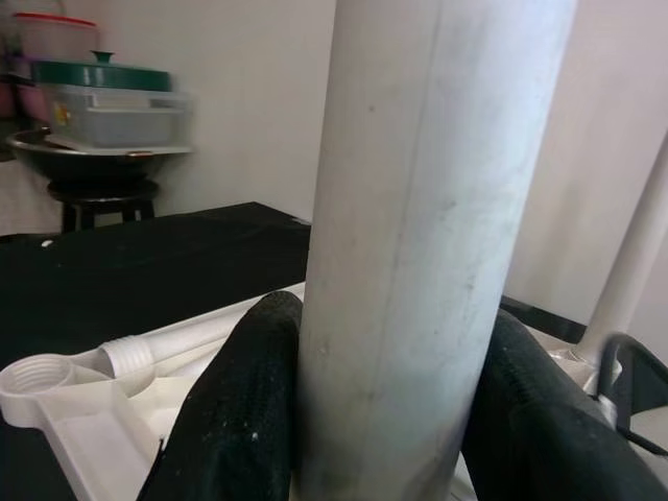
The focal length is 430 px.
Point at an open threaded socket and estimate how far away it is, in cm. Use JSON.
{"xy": [37, 376], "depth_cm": 32.2}
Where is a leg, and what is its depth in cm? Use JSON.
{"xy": [427, 229], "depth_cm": 5.6}
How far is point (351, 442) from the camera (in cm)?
6.6
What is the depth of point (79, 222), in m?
0.840
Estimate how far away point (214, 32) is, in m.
0.836
